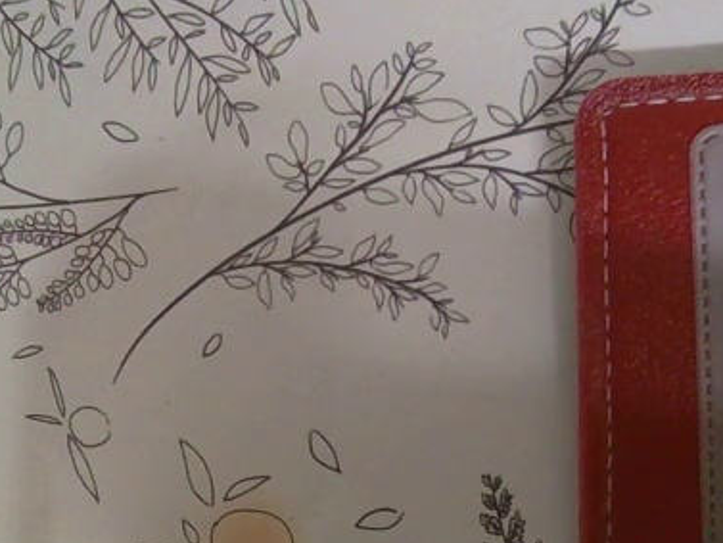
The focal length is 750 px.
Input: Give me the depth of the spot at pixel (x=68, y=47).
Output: Close to 4.4in.
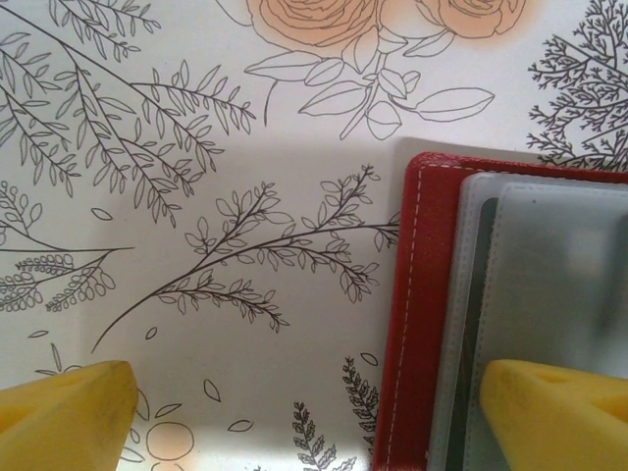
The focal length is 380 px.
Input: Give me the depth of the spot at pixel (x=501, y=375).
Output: Close to 3.5in.
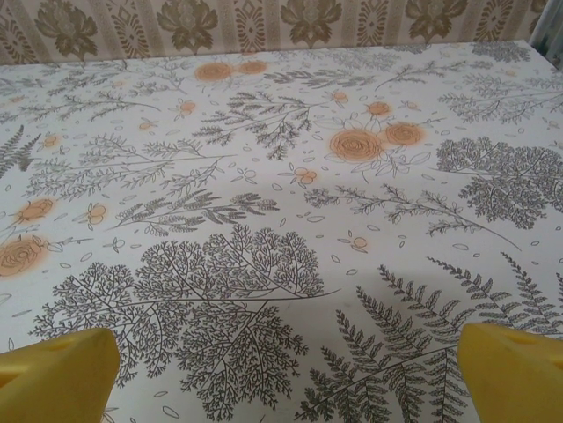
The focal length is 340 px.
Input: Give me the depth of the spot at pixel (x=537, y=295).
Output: Close to 7.1in.
